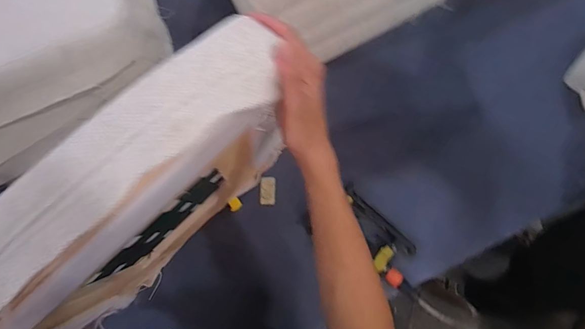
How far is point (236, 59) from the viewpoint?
0.328m

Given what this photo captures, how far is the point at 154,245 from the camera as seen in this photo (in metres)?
0.670

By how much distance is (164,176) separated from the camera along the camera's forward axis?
331 millimetres

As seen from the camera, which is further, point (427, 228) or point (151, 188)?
point (427, 228)

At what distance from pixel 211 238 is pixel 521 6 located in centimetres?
95.8

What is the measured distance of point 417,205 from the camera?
2.510 ft

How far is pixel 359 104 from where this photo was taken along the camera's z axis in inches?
34.62

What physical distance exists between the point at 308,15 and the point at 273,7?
0.359 feet

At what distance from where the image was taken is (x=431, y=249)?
75.7 cm

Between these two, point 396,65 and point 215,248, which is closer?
point 215,248

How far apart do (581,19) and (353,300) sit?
938mm

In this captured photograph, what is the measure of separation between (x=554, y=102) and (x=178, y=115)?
944mm

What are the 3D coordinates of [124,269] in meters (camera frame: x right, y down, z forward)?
(-0.275, 0.171, 0.612)

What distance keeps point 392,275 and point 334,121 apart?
0.359 metres

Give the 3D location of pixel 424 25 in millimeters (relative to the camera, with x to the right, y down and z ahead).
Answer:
(357, -377, 1001)

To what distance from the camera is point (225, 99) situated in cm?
32.0

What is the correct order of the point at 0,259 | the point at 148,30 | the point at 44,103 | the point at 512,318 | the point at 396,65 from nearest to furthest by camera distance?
1. the point at 0,259
2. the point at 44,103
3. the point at 148,30
4. the point at 396,65
5. the point at 512,318

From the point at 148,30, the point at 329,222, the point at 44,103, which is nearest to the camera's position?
the point at 329,222

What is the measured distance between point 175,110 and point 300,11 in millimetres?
488

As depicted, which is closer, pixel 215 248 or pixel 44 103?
pixel 44 103

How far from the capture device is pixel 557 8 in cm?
91.9

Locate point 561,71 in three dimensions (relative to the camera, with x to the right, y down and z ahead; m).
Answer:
(0.647, -0.225, 0.887)

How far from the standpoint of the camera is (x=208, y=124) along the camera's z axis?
0.314m
